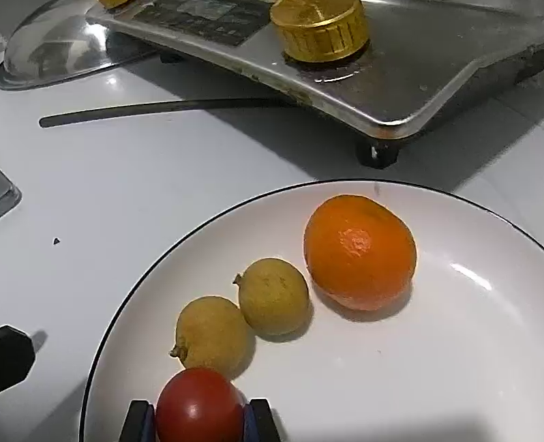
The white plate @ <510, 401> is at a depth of 12.2cm.
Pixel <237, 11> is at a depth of 22.3cm.
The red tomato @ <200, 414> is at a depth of 10.1cm.
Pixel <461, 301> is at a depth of 15.1cm.
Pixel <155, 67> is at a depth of 35.6cm.
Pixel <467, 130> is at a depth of 25.6cm.
